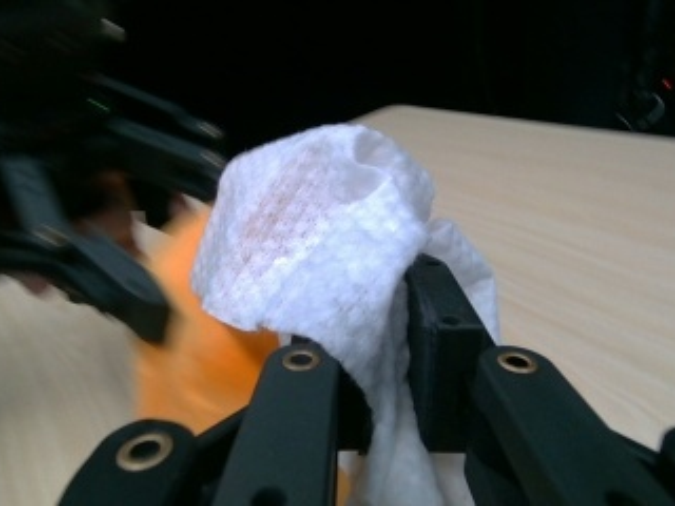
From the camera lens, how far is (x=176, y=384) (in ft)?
0.378

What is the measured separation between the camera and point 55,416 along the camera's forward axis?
26.9 cm

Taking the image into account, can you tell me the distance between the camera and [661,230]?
0.326 meters

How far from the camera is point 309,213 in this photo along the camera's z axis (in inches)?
3.18

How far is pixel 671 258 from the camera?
0.299 metres

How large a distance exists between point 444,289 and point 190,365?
0.065 m

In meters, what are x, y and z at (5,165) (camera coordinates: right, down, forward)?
(-0.119, -0.032, 0.163)

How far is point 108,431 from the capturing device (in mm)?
253

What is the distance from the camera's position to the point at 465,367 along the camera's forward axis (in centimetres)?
7.3

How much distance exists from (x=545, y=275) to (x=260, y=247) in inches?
10.76

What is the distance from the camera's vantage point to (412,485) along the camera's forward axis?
7.5cm

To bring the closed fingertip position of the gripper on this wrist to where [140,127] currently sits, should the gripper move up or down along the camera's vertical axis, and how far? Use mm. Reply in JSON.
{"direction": "up", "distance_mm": 60}

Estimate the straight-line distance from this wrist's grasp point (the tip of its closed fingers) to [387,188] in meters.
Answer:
0.035

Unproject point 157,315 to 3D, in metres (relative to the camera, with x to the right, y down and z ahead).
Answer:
(-0.044, 0.015, 0.112)

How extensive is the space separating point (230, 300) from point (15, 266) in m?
0.104

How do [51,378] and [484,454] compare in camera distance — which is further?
[51,378]

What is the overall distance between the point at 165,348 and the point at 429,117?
59.4 centimetres

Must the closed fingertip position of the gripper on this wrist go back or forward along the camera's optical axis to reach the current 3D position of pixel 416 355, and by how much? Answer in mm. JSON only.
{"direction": "back", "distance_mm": 33}

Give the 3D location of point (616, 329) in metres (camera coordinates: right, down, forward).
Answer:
(0.156, 0.043, 0.255)

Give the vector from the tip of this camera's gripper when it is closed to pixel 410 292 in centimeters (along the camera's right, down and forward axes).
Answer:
(0.6, 0.1, -2.5)

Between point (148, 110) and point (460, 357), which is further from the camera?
point (148, 110)

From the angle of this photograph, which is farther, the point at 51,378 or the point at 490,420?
the point at 51,378

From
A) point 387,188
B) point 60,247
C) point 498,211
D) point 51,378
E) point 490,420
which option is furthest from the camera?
point 498,211

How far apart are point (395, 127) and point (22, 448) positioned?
0.539 metres

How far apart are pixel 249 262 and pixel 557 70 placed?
1.760 m

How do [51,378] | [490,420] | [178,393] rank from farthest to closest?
[51,378]
[178,393]
[490,420]

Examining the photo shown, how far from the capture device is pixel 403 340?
3.37 inches
